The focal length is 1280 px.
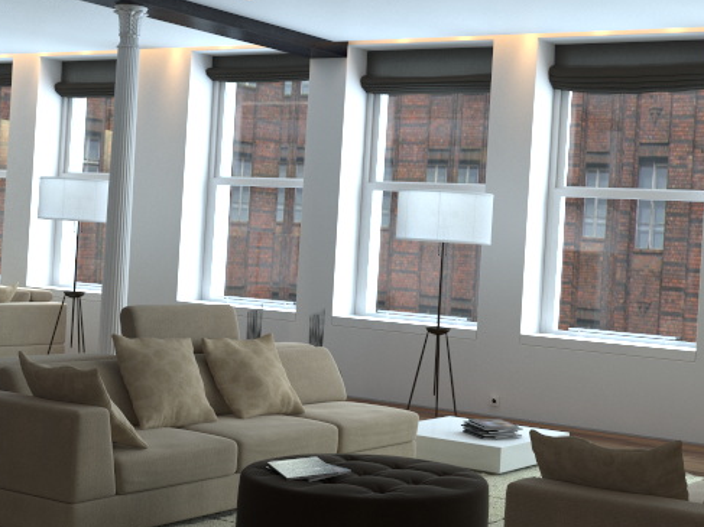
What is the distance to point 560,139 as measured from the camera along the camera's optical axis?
1019 centimetres

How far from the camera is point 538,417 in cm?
985

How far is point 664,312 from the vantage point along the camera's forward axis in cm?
962

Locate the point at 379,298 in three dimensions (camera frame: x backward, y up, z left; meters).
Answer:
(-11.16, -0.30, -0.24)

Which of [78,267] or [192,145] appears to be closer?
[192,145]

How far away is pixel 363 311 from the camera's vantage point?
1124 centimetres

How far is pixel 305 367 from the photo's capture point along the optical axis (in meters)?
7.41

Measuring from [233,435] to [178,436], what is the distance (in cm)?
30

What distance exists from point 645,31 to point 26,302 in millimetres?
6145

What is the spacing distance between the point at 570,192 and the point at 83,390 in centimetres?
559

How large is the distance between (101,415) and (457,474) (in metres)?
1.51

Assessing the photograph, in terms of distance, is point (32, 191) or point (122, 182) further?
point (32, 191)

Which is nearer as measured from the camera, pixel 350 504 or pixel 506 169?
pixel 350 504

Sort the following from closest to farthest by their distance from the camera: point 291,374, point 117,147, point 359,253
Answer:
point 291,374 → point 117,147 → point 359,253

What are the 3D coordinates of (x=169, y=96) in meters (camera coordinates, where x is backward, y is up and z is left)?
(-12.18, 1.57, 1.69)

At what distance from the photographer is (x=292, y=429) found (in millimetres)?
6449

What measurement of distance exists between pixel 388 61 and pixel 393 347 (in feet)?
8.16

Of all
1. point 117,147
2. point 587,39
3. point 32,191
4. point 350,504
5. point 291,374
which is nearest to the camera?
point 350,504

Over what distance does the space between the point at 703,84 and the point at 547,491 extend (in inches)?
239

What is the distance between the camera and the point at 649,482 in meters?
3.96

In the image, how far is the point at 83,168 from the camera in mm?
13377

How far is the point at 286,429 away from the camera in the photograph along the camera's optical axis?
6.43 metres

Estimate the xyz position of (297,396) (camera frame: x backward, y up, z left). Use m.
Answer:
(-6.96, -0.71, 0.29)
